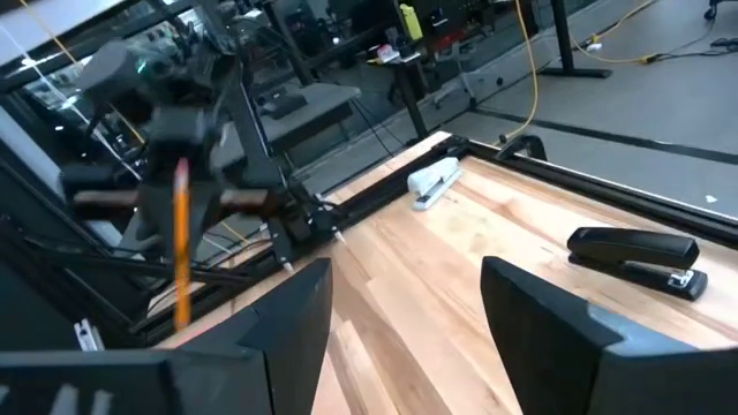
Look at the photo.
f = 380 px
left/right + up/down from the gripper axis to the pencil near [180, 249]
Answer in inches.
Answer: Go 6.8 inches to the left and 3.3 inches down.
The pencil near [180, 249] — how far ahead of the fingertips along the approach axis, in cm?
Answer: I'd say 17.9 centimeters.
